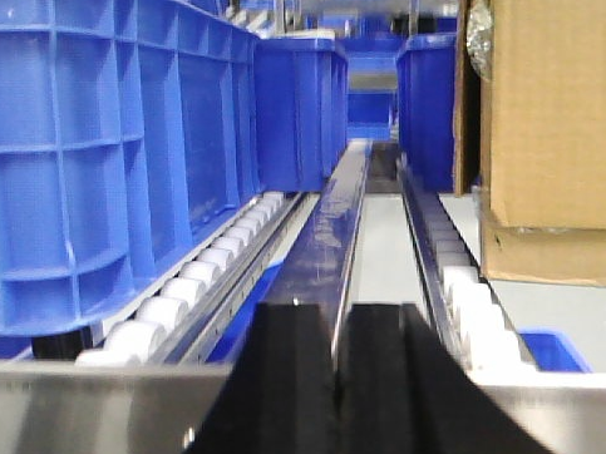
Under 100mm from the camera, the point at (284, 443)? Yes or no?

yes

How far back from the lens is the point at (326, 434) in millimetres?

79mm

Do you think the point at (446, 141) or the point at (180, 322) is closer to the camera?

the point at (180, 322)

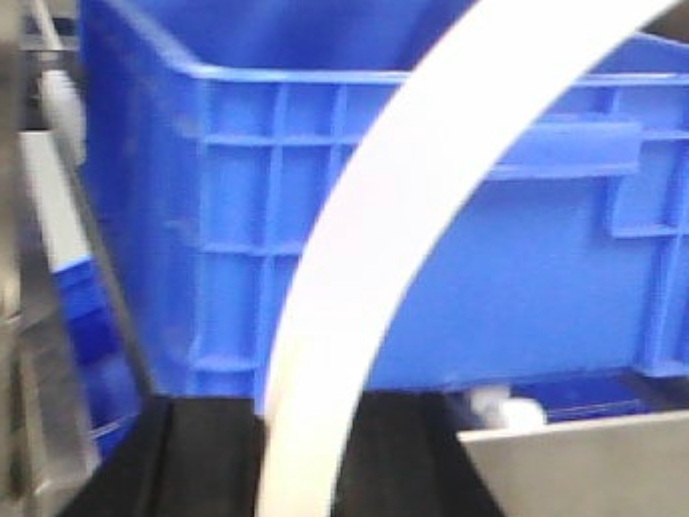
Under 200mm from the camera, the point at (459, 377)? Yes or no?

no

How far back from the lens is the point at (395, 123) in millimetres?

109mm

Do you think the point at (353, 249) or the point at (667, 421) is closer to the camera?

the point at (353, 249)

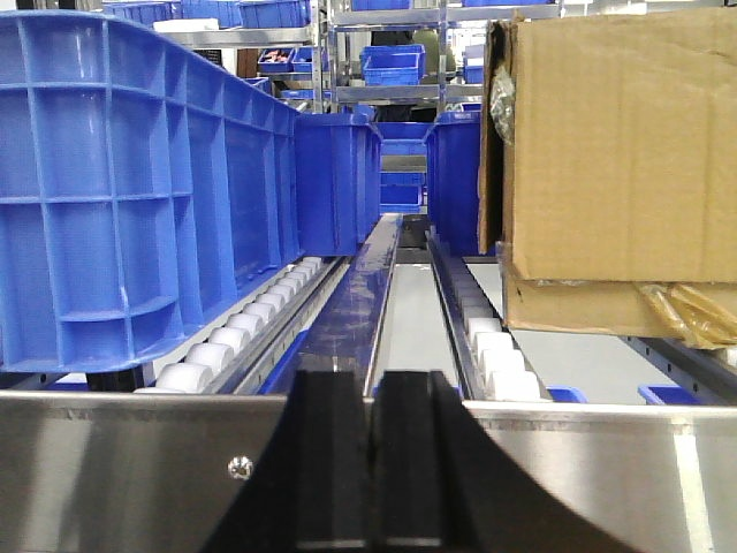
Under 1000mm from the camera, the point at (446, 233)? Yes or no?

yes

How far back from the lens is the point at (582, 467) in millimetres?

182mm

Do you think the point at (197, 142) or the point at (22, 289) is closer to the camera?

the point at (22, 289)

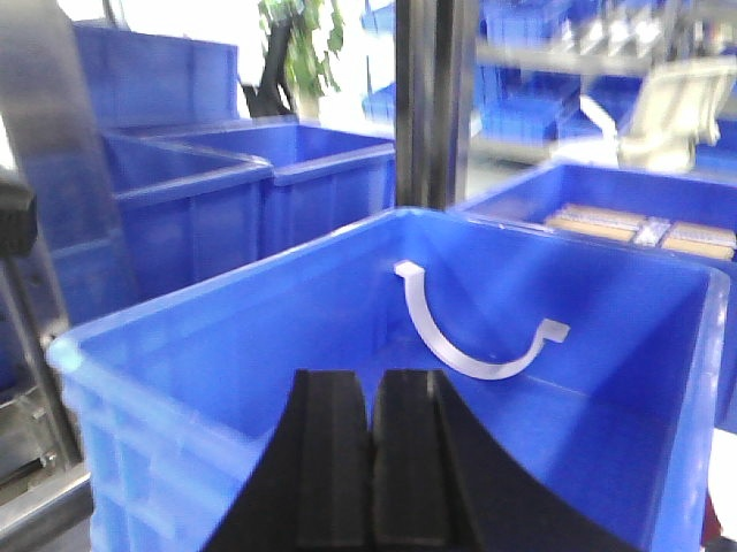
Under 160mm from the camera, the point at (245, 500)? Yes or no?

yes

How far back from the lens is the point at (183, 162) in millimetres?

803mm

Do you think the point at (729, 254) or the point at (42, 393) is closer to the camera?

the point at (42, 393)

